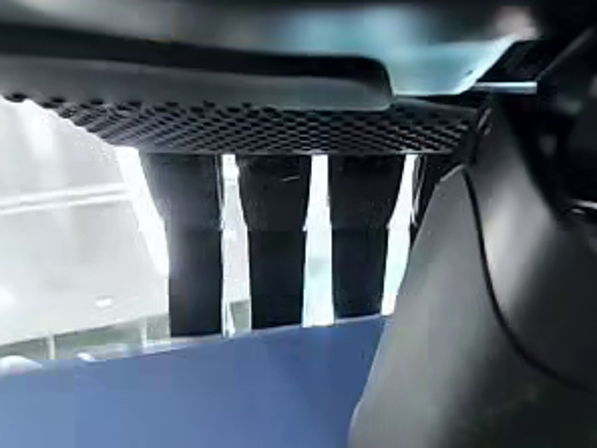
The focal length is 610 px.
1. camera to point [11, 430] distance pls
10.5 centimetres or so.
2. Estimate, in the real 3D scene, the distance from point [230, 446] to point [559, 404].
That's roughly 6.2 centimetres.
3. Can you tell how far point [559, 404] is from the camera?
Roughly 5.9 centimetres from the viewpoint.
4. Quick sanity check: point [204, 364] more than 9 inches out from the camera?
No
